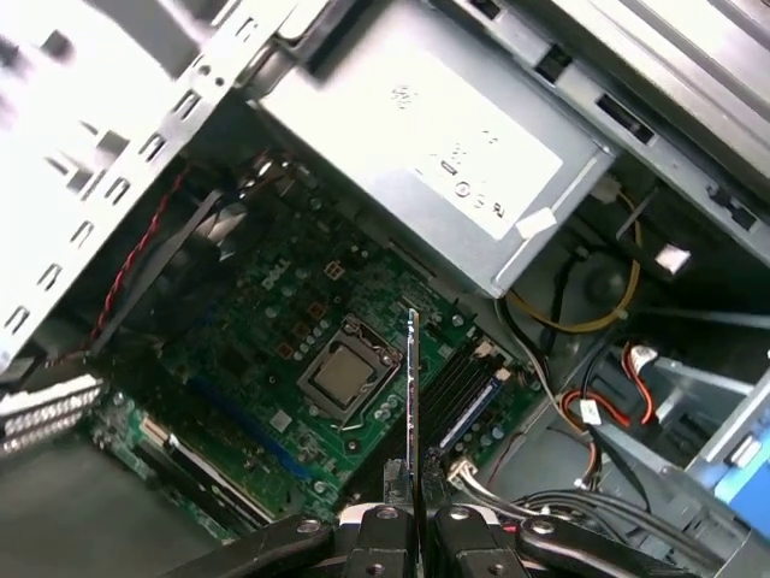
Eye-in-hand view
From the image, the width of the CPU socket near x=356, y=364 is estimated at 0.066 m.
